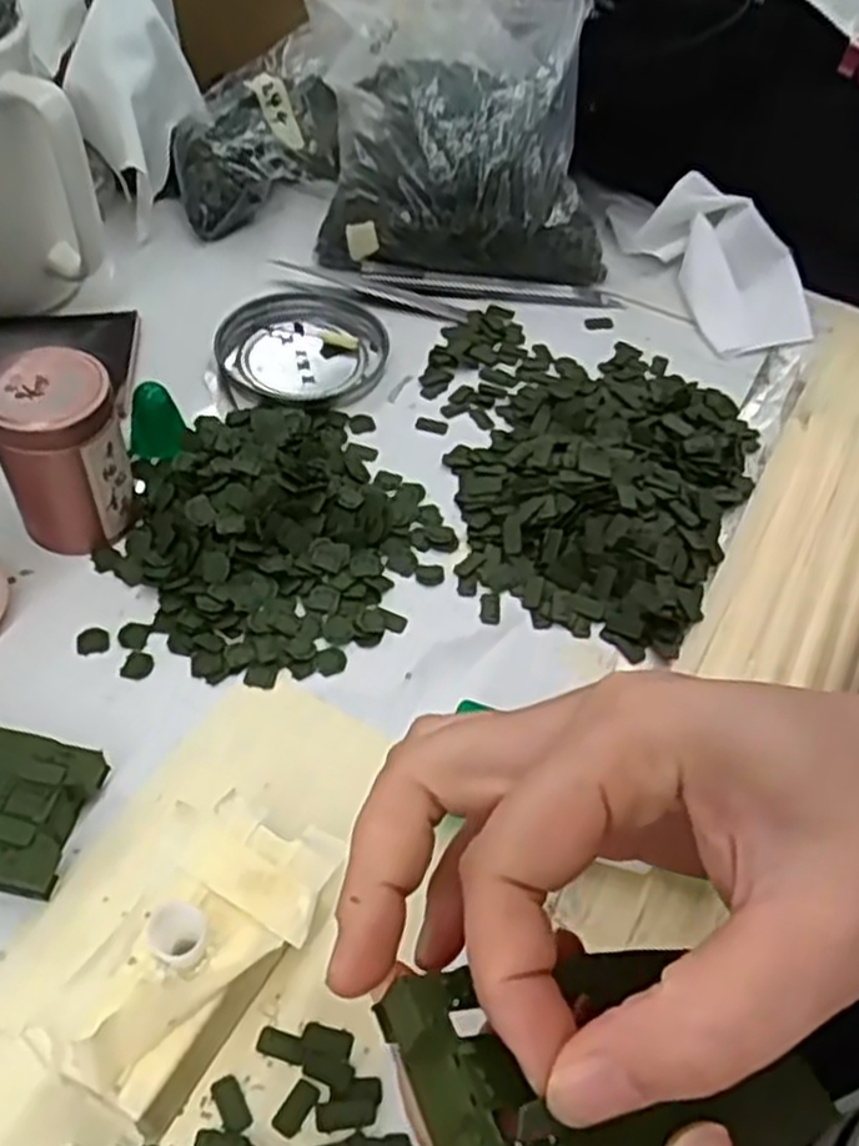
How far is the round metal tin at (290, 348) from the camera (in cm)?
43.9
